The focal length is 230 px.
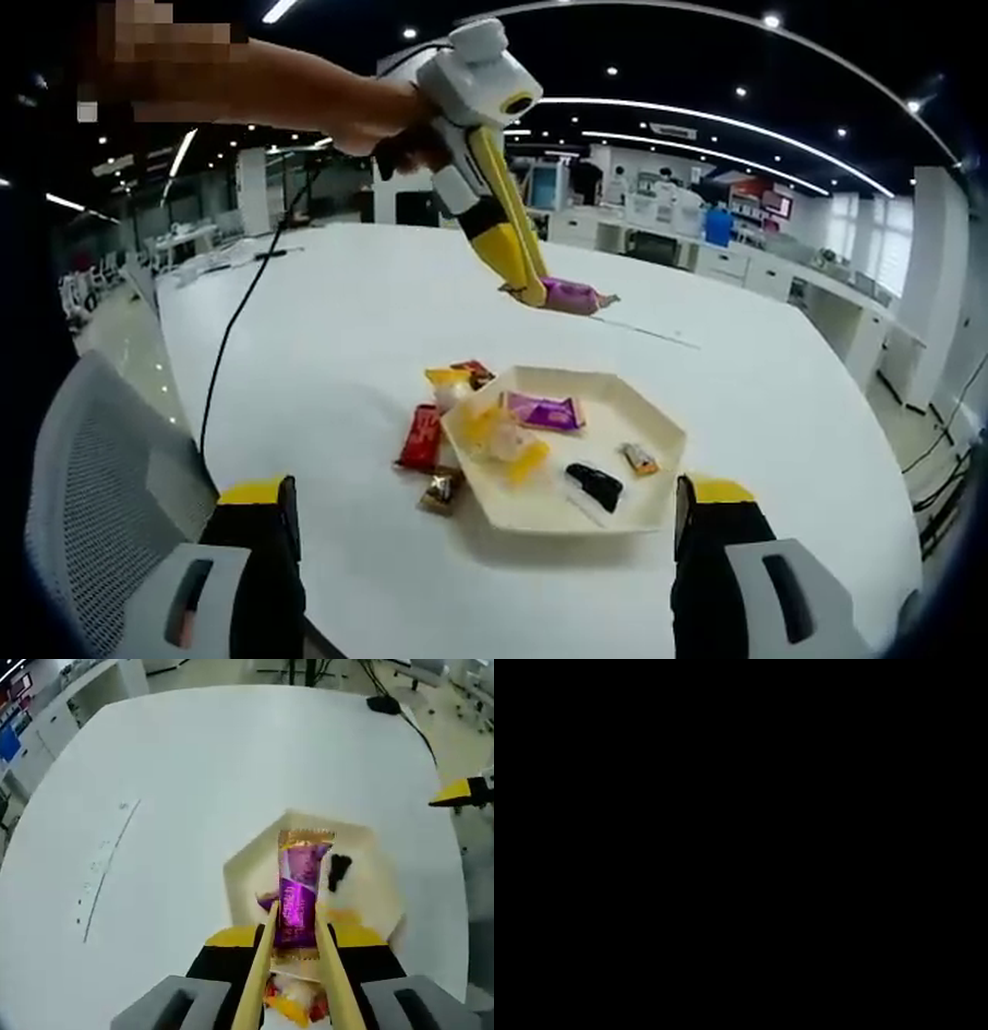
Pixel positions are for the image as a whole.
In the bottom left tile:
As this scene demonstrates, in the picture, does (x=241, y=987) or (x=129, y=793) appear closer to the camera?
(x=241, y=987)

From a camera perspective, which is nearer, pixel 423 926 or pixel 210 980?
pixel 210 980

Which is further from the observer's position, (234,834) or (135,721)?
(135,721)

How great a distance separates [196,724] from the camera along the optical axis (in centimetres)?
50.1

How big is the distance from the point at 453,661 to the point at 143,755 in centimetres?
473.3

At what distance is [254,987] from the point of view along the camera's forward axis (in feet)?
0.21

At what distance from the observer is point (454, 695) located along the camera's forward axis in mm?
1739

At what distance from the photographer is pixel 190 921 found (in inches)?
11.33

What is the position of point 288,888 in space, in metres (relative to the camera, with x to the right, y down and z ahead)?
(0.025, 0.027, 0.137)

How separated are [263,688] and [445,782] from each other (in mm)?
1491

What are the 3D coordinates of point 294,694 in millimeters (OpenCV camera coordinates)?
(110, -402, 517)

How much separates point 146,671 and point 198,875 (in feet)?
14.66

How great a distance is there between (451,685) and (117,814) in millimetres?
4557

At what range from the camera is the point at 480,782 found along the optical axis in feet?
0.43

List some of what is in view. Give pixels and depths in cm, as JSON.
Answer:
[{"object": "purple snack packet", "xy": [302, 884], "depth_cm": 13.6}, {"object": "white container", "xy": [253, 862], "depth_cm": 29.8}, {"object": "white table", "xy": [188, 774], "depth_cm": 41.4}]

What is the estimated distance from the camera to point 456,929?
204 mm

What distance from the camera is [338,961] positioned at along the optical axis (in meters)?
0.07

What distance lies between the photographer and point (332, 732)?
16.36 inches
